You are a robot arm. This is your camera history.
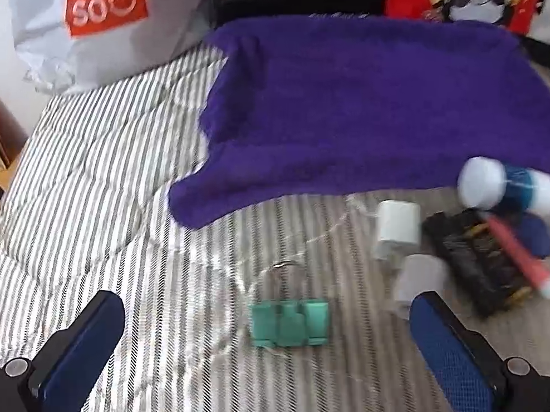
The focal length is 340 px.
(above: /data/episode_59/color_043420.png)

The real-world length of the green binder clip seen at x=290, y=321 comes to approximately 43 millimetres.
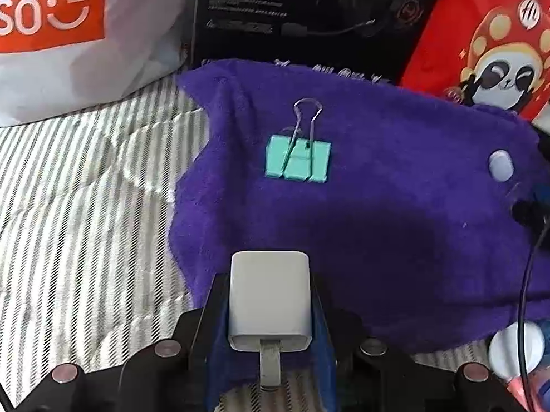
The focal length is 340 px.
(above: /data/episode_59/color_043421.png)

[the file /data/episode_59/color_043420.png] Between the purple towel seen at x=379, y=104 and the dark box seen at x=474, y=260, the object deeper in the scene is the purple towel.
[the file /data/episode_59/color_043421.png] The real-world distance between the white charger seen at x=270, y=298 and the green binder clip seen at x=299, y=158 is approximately 142 millimetres.
